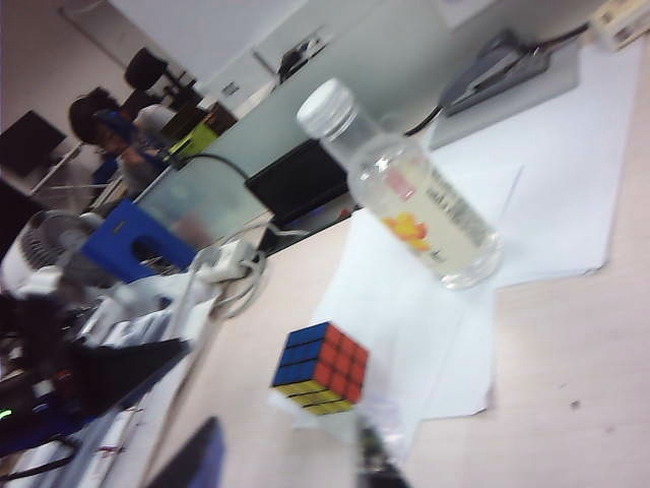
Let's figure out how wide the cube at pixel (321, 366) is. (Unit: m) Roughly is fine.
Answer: 0.08 m
